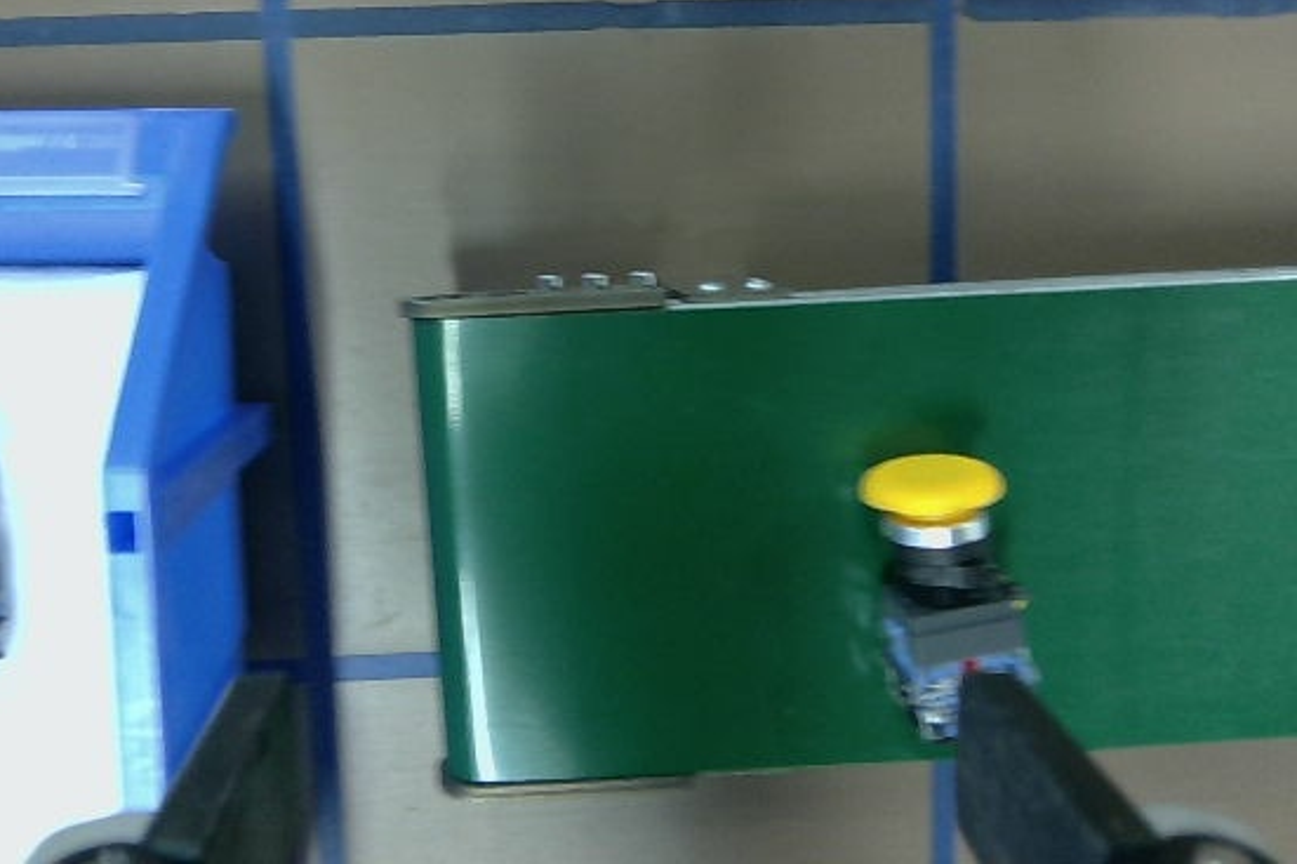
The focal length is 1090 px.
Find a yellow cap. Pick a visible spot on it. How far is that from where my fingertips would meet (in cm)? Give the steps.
Where the fingertips would meet: at (634, 695), depth ≈ 16.0 cm
Yellow cap: at (933, 488), depth ≈ 32.9 cm
Ahead = object depth - fingertip depth = 32.9 - 16.0 = 16.9 cm
Right of the fingertips ≈ 10.3 cm
Down from the fingertips ≈ -0.2 cm
Straight-line distance = √(ahead² + right² + down²) = √(16.9² + 10.3² + (-0.2)²) = 19.8 cm
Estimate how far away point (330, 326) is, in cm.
40.0
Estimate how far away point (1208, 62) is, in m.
0.40
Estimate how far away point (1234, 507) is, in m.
0.34
